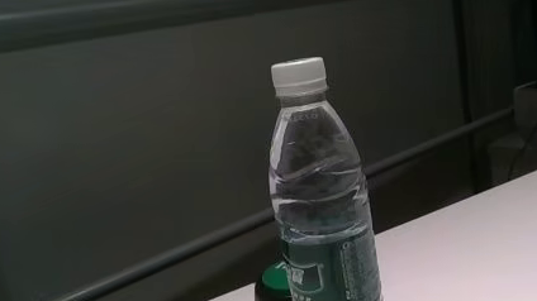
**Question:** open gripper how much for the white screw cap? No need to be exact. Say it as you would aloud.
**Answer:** two centimetres

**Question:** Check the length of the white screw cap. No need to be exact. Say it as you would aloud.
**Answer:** three centimetres

